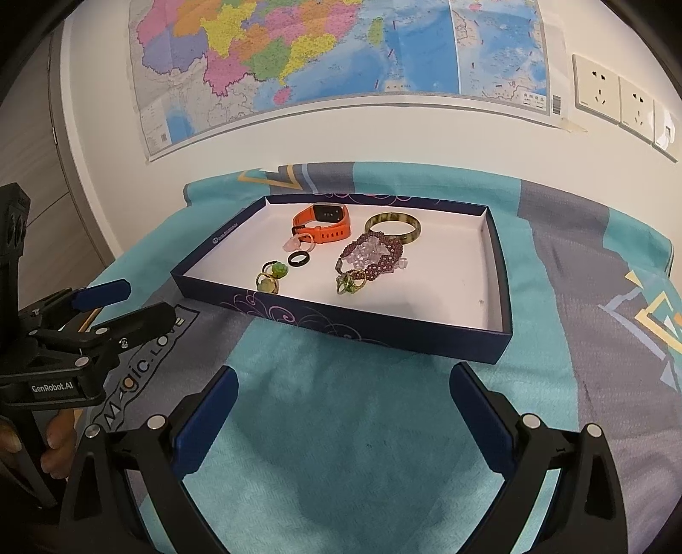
[INFO] the spot at x=442, y=235 camera distance: 26 cm
[INFO] depth of the spot at x=231, y=136: 42 cm
[INFO] lens-to-spot at x=420, y=306 distance: 19 cm
[INFO] the spot at x=351, y=180 observed depth: 38 cm
[INFO] closest between the spot at x=332, y=176 and the spot at x=285, y=239: the spot at x=285, y=239
[INFO] the spot at x=305, y=359 depth: 17 cm
